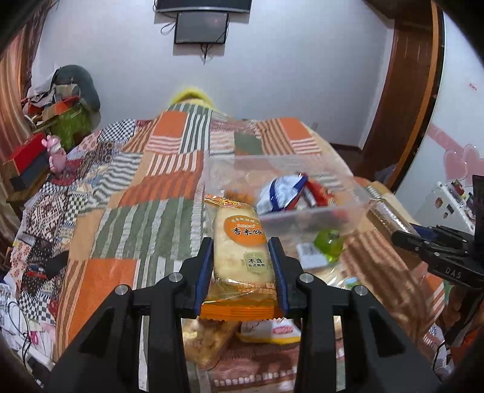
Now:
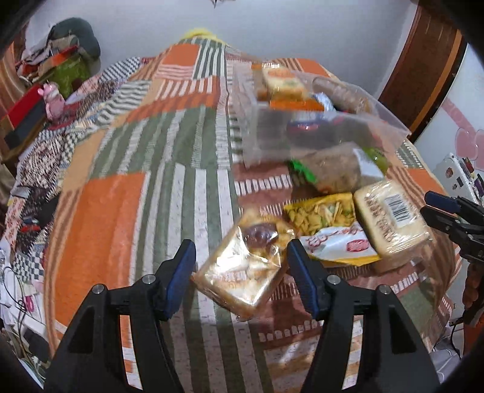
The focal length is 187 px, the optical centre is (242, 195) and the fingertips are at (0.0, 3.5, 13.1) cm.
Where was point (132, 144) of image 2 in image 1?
[125, 231]
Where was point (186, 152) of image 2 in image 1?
[166, 246]
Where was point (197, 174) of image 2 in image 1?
[175, 265]
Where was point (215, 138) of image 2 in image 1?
[191, 230]
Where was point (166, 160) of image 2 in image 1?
[151, 253]
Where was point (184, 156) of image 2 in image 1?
[164, 250]
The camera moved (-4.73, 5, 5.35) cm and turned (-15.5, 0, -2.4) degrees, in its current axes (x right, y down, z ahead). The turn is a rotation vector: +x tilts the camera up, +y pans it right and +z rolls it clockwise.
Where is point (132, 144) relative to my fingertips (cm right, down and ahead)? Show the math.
In image 1: (125, 231)
Lens distortion: too large to triangulate
Depth ≈ 22.2 cm
Right of the camera ≈ -15.5 cm
Down from the camera ≈ -7.3 cm
From the fingertips = (right, down, depth) - fingertips = (-15.5, -7.3, 22.2) - (0.0, 3.5, 13.1) = (-15.5, -10.8, 9.1) cm
If I closed now, would that point be between the fingertips? no
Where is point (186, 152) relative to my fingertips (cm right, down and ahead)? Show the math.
In image 1: (166, 246)
Lens distortion: too large to triangulate
Depth ≈ 20.8 cm
Right of the camera ≈ -6.6 cm
Down from the camera ≈ -5.1 cm
From the fingertips = (right, down, depth) - fingertips = (-6.6, -5.1, 20.8) - (0.0, 3.5, 13.1) = (-6.6, -8.6, 7.7) cm
If I closed now, would that point be between the fingertips? no
